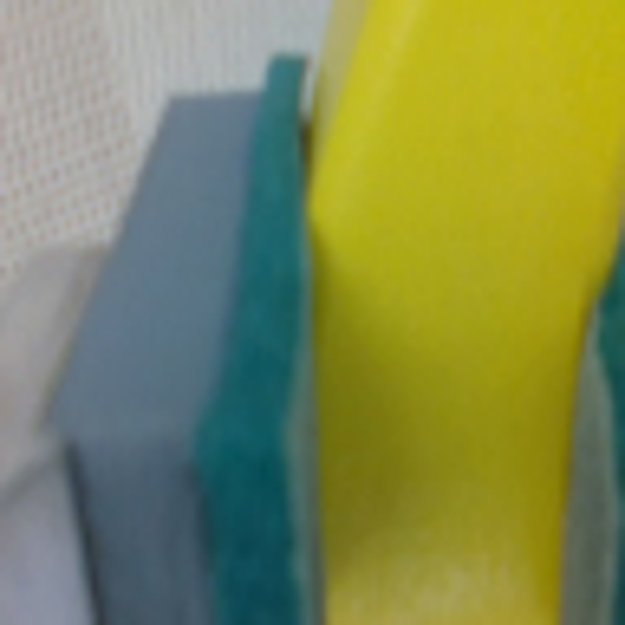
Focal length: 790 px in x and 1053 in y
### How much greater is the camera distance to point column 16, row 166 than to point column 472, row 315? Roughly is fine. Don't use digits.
seventy-nine millimetres

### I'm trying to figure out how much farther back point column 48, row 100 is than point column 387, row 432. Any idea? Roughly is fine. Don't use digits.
seventy-four millimetres

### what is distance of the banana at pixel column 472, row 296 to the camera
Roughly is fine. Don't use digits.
sixty-two millimetres

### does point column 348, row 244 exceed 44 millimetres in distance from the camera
yes

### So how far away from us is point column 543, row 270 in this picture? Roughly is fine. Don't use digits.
sixty-one millimetres

